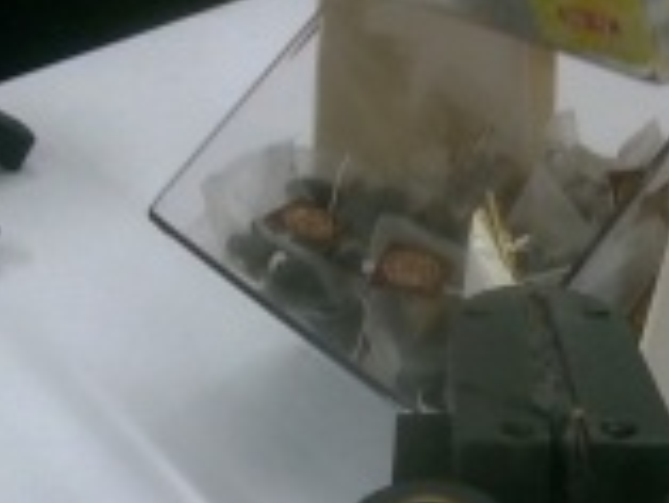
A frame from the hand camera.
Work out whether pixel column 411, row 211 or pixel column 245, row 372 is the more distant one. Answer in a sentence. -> That would be pixel column 245, row 372.
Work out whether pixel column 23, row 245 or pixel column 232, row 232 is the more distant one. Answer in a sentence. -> That would be pixel column 23, row 245.
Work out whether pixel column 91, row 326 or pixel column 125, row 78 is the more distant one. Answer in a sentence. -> That would be pixel column 125, row 78.
